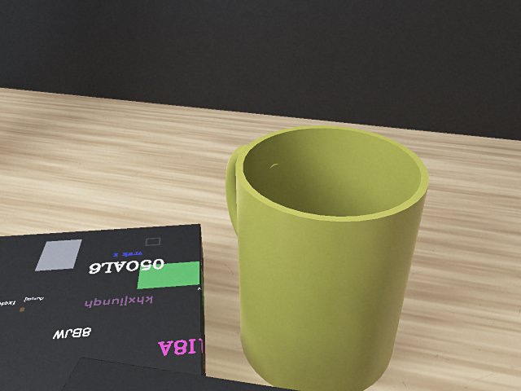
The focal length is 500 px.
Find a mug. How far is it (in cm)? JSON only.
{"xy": [320, 265], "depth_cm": 18.5}
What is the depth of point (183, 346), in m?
0.219
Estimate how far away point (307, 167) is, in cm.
24.8
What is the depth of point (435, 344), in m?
0.255
